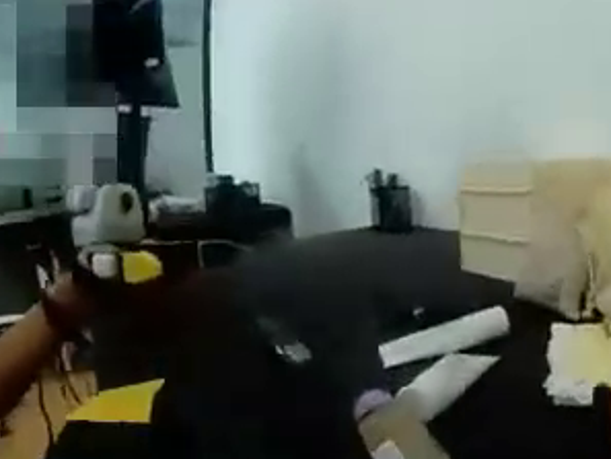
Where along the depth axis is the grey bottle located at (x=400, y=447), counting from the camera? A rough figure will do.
The camera is separated from the grey bottle located at (x=400, y=447) by 0.19 m.

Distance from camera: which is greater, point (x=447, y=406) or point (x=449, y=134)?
Between point (x=449, y=134) and point (x=447, y=406), the one that lies farther from the camera is point (x=449, y=134).

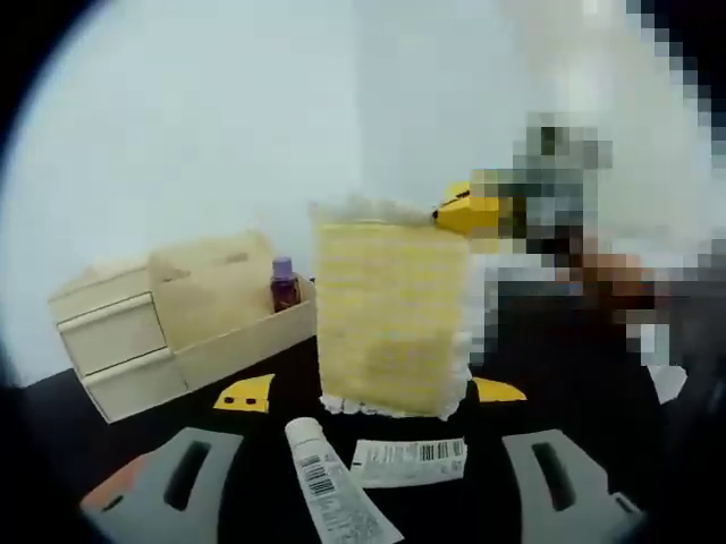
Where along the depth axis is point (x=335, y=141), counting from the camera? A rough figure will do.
The camera is separated from point (x=335, y=141) by 0.59 m.

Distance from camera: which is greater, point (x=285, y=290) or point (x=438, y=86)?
Between point (x=438, y=86) and point (x=285, y=290), the one that lies farther from the camera is point (x=438, y=86).

